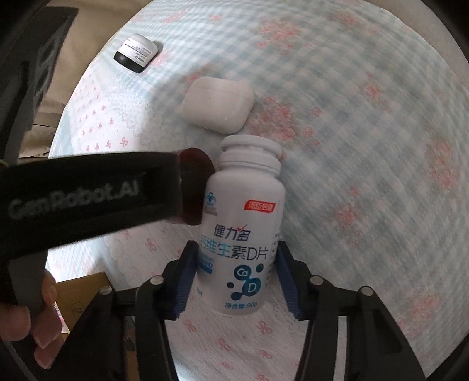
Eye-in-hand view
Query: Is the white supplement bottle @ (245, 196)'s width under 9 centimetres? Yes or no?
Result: Yes
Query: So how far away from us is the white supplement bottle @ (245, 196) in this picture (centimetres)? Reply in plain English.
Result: The white supplement bottle @ (245, 196) has a depth from the camera of 8.4 centimetres.
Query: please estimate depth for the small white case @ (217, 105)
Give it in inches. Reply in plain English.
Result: Seen from the camera, the small white case @ (217, 105) lies at a depth of 4.4 inches.
